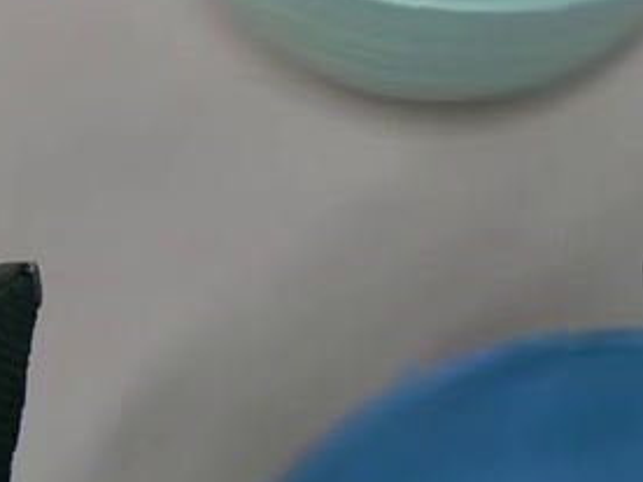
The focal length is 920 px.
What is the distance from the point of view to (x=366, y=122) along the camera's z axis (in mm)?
209

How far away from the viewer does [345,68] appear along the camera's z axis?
0.199 m

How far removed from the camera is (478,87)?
0.198m

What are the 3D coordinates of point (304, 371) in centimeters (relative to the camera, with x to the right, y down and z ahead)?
(-0.3, 2.3, 16.6)

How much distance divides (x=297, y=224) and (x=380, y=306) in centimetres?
2.6

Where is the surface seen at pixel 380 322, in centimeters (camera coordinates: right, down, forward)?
(1.1, 1.5, 17.7)

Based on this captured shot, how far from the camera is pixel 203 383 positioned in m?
0.160

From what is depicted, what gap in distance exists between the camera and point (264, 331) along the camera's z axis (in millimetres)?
173

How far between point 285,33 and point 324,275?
52 millimetres

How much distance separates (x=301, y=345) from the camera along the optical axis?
0.172 m

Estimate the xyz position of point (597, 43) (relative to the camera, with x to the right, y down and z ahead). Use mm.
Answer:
(58, -42, 197)

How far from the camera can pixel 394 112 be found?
211mm

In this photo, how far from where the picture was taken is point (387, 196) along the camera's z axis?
198 millimetres

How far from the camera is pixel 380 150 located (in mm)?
205
